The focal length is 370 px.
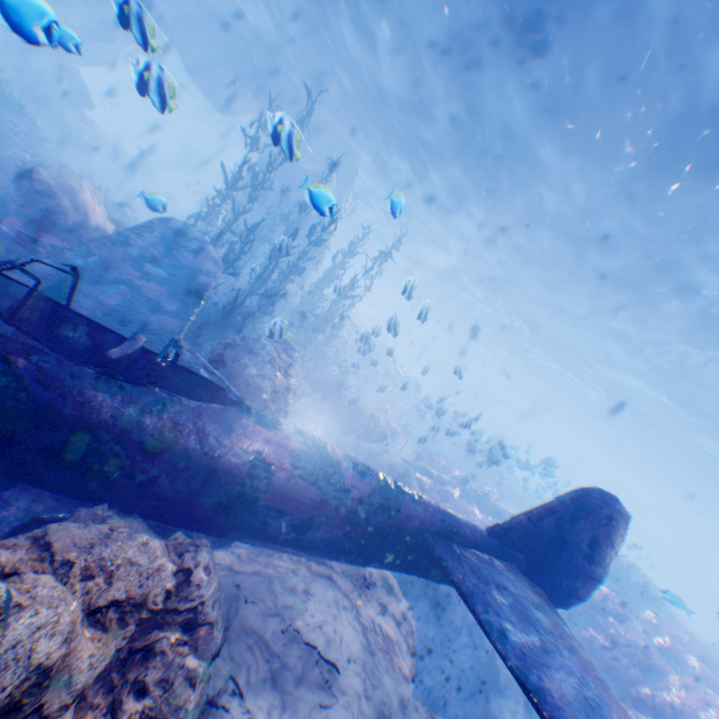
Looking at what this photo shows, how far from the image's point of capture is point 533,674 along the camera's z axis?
2911 mm

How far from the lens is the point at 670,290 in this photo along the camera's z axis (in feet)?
48.8

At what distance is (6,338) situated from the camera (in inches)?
117

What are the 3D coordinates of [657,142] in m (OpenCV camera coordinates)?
(8.37, -6.08, 10.26)

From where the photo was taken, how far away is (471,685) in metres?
9.68

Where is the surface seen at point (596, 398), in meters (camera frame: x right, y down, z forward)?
(21.44, 3.53, 33.07)

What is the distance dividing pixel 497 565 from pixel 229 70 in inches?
1155

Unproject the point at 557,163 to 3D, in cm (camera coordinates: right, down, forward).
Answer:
(724, -715, 1335)

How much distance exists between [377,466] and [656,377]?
19.4 metres

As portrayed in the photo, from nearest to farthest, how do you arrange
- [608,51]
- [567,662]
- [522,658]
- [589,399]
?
[522,658], [567,662], [608,51], [589,399]

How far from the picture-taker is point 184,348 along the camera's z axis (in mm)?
3454

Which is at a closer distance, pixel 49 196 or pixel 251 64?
pixel 49 196

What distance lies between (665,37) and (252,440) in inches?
479

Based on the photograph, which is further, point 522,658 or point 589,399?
point 589,399

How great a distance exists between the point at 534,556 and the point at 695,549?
9352cm

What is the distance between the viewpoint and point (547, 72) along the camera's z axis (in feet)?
35.3

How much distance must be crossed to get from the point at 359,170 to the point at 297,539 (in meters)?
27.3

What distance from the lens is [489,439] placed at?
18.2 m

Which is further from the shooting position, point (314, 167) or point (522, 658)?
point (314, 167)

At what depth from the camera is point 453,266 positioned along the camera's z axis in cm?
2991

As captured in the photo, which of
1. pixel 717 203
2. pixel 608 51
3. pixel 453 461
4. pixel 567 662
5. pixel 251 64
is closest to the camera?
pixel 567 662

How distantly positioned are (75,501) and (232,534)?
4.79 feet

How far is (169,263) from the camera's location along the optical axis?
25.5 ft
